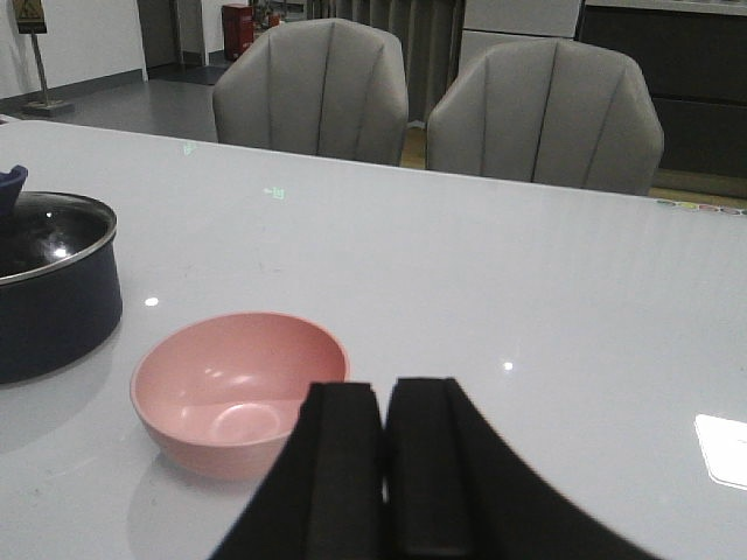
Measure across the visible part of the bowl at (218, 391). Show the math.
Actual size ≈ 13.0 cm
Opposite edges: (169, 456), (290, 315)
Size in the image = √((290 - 169)² + (456 - 315)²) = 186 px
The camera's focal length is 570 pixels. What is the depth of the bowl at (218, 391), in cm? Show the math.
Depth = focal length · actual size / size in the image = 570 · 13.0 / 186 = 39.8 cm
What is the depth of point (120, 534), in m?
0.33
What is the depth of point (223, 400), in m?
0.41
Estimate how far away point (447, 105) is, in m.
1.24
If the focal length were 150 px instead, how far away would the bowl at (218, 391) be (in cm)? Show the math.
Depth = focal length · actual size / size in the image = 150 · 13.0 / 186 = 10.5 cm
